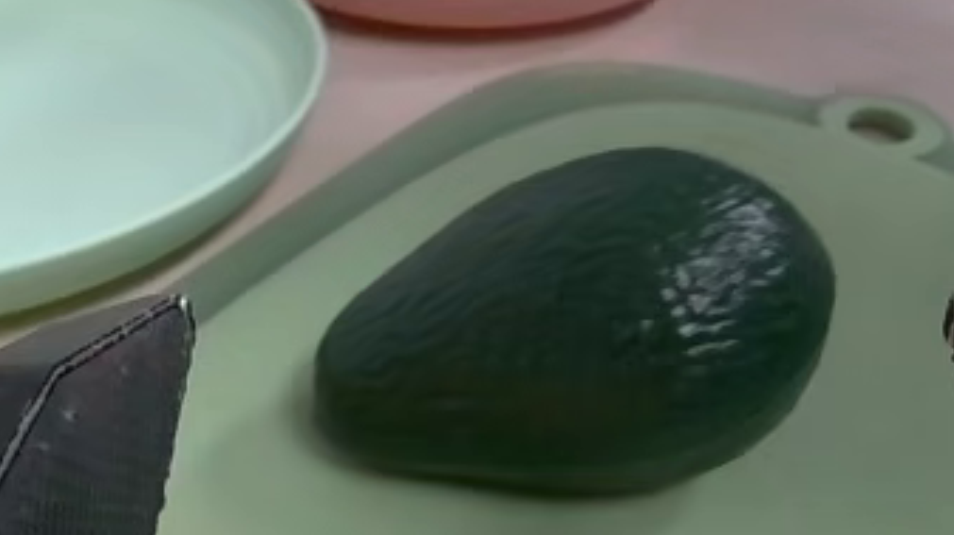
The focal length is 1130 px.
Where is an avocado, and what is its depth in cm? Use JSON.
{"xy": [615, 326], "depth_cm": 17.8}
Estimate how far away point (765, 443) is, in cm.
20.6
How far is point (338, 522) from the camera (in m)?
0.191
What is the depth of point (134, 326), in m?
0.089
